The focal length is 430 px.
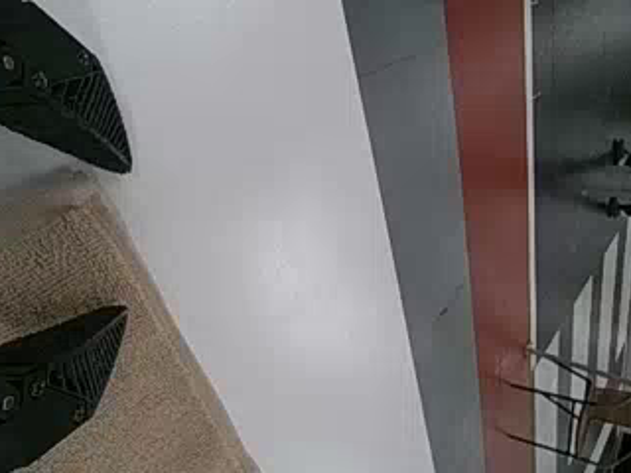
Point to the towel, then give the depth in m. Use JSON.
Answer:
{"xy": [160, 393], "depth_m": 0.215}

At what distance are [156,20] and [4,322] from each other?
0.471 feet

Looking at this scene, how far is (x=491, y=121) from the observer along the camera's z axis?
231.0 centimetres

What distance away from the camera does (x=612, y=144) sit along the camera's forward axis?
4132mm

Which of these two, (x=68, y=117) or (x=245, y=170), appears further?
(x=245, y=170)

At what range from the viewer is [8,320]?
16.0 centimetres

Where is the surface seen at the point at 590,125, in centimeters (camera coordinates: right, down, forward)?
(220.4, -89.9, 358.9)

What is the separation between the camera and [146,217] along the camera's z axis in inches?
7.71

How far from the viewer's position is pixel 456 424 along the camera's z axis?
256.5 centimetres

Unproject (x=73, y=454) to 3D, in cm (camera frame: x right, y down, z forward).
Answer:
(-11.1, 10.1, 18.8)

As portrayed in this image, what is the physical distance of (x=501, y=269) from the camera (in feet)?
8.814

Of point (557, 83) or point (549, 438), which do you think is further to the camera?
point (549, 438)

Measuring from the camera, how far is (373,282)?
0.336 m

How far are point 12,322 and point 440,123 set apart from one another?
77.89 inches

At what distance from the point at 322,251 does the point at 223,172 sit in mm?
94

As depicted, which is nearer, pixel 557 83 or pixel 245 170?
pixel 245 170

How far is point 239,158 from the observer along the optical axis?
0.229 metres

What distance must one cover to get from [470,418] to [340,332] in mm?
2761
